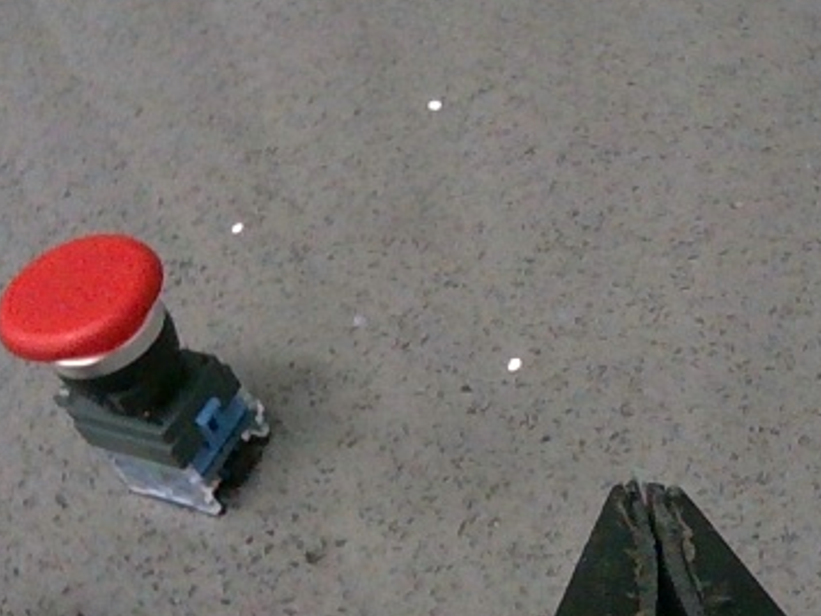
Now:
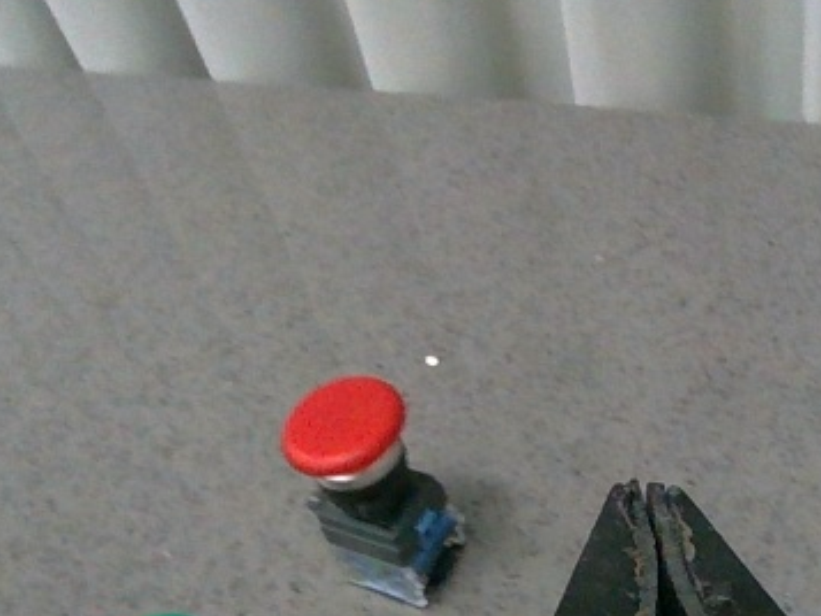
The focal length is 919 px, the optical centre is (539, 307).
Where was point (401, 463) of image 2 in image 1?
[164, 340]
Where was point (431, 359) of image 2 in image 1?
[236, 226]
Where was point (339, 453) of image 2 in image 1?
[70, 331]
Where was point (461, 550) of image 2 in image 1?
[264, 444]
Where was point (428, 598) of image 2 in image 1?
[223, 503]
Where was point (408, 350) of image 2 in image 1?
[209, 217]
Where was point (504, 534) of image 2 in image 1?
[317, 422]
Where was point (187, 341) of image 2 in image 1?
out of view
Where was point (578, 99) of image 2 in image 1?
out of view
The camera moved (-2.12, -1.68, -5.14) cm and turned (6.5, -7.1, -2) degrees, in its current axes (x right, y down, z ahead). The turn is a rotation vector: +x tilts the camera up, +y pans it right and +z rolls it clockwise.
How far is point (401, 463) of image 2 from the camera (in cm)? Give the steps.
Same point in image 1: (164, 340)
Lens distortion: small
With the camera's turn undone = (164, 340) rotated by (-6.5, 7.1, 2) degrees = (286, 431)
Shift in x = 286 - 401 = -115 px
Pixels from centre = 286 - 539 = -253 px
Depth = (focal length × move right - pixels from centre × move ahead) / shift = (919 × (-2.12) - (-253) × (-5.14)) / (-115) = (-1948.28 - 1300.42) / (-115) = -3248.7 / (-115) = 28.2 cm
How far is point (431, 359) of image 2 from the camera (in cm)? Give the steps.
Same point in image 1: (236, 226)
Lens distortion: small
With the camera's turn undone = (236, 226) rotated by (-6.5, 7.1, 2) degrees = (360, 323)
Shift in x = 360 - 431 = -71 px
Pixels from centre = 360 - 539 = -179 px
Depth = (focal length × move right - pixels from centre × move ahead) / shift = (919 × (-2.12) - (-179) × (-5.14)) / (-71) = (-1948.28 - 920.06) / (-71) = -2868.34 / (-71) = 40.4 cm
